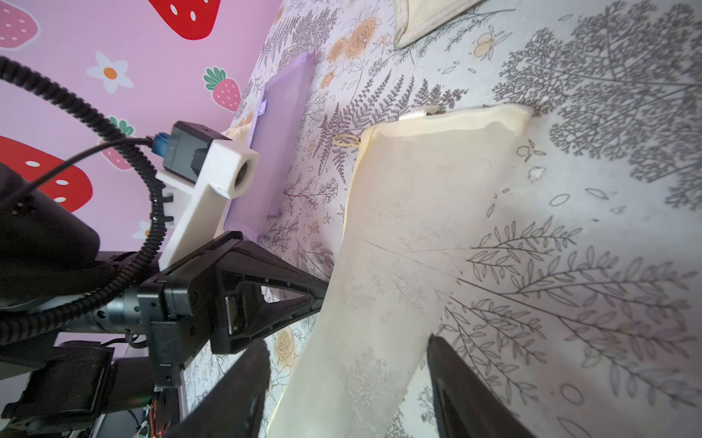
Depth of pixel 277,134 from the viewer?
30.6 cm
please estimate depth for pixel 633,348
8.6 cm
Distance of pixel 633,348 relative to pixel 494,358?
4.5 cm
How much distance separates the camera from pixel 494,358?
11.2 cm
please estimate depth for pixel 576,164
11.1 cm
